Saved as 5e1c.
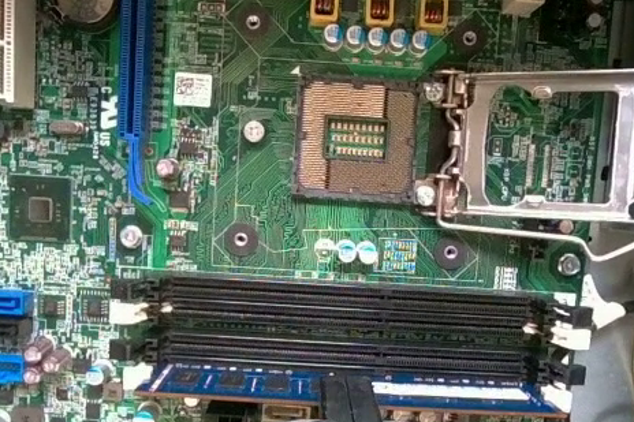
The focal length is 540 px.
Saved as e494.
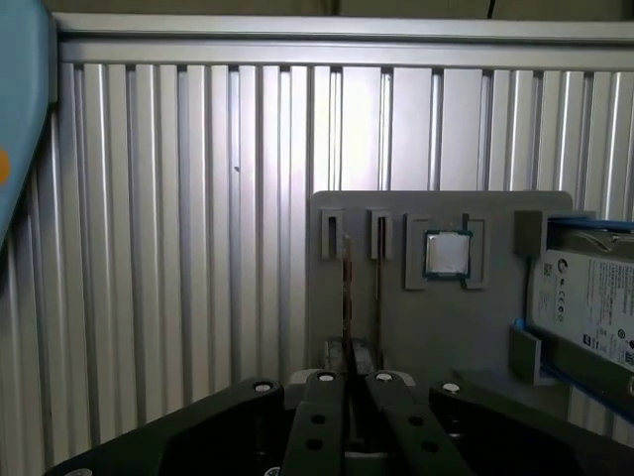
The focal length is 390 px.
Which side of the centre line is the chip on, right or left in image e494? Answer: right
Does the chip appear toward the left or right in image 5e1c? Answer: left
